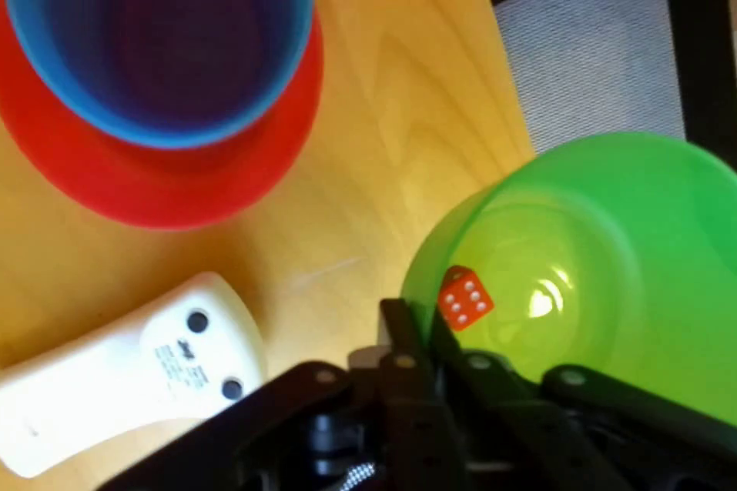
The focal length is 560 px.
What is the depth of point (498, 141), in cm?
26.3
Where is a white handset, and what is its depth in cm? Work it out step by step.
Position in the image: (138, 376)
Edges: (93, 331), (141, 426)
Span in pixels = sqrt((141 - 93)^2 + (426 - 331)^2) = 106 px
True span: about 4.9 cm
Distance = focal length * true span / span in pixels = 560 * 4.9 / 106 = 25.9 cm
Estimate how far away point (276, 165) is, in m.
0.220
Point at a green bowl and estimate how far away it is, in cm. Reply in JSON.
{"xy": [676, 253], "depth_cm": 19.1}
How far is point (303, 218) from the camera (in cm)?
26.6
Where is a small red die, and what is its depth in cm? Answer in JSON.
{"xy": [464, 298], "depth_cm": 19.6}
